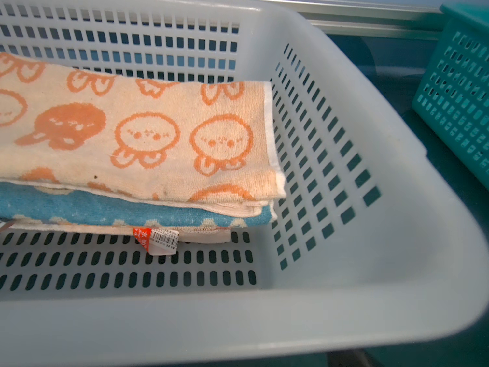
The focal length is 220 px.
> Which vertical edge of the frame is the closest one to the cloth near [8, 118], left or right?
left
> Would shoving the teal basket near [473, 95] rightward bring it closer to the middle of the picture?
no
